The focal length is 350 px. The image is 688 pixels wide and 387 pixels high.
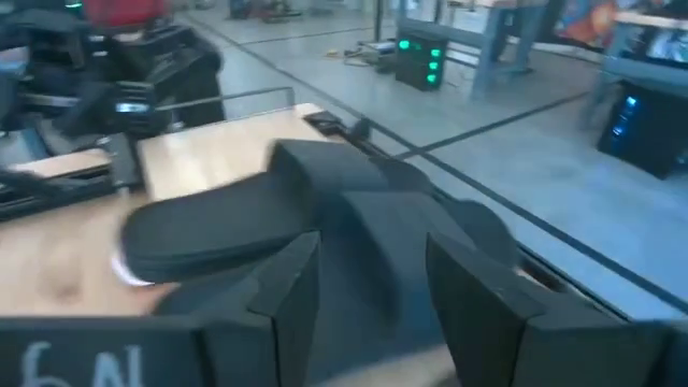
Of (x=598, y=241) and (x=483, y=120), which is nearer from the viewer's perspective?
(x=598, y=241)

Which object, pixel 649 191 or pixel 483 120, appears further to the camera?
pixel 483 120

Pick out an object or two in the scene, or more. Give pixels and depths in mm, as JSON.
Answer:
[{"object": "black slides", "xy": [215, 232], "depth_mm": 243}]

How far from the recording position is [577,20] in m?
4.826

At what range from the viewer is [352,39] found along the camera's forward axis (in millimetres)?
5292

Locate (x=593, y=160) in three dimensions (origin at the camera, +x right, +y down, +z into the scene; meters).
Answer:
(1.881, -0.238, 2.622)

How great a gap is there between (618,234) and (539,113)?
5.885 feet

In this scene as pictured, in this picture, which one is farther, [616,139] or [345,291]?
[616,139]

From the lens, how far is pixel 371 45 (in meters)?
4.866

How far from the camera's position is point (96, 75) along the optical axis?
409 millimetres

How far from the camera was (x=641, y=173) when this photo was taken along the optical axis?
2485 mm

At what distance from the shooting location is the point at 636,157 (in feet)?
8.454

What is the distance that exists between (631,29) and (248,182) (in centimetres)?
364.1

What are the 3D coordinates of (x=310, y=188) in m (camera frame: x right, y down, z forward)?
(-0.024, -0.002, 0.243)

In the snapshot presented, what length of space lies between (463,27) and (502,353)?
13.867 feet

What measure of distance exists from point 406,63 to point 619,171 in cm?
238.5

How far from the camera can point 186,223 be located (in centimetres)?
24.9

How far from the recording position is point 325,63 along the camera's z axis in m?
4.625
